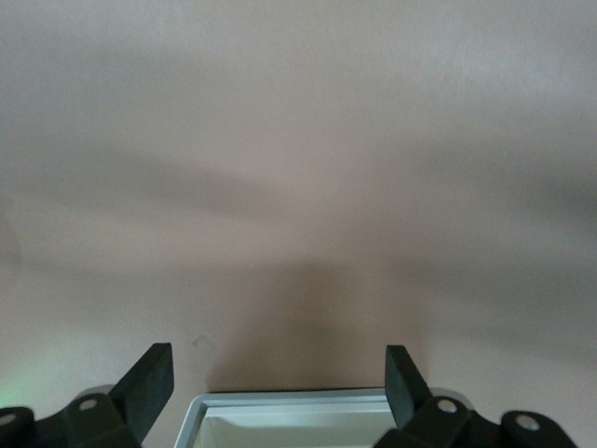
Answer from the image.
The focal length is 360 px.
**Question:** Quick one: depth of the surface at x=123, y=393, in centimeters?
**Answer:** 11.5cm

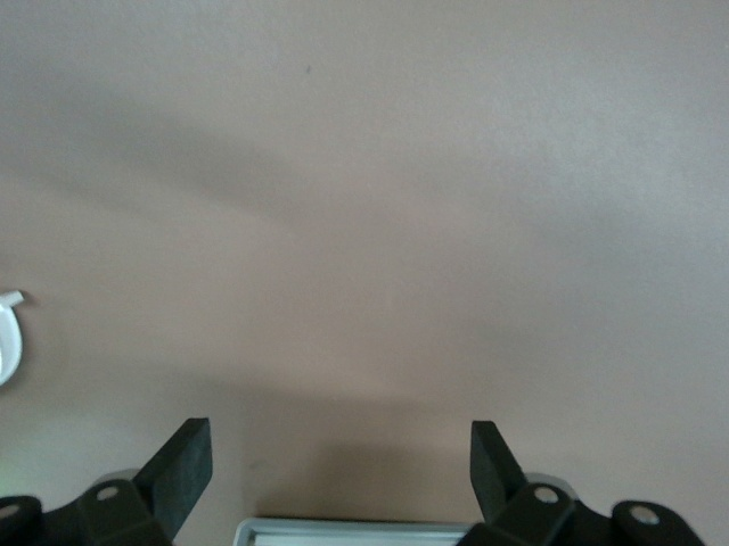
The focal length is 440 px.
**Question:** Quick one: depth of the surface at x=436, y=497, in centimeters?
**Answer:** 48.6cm

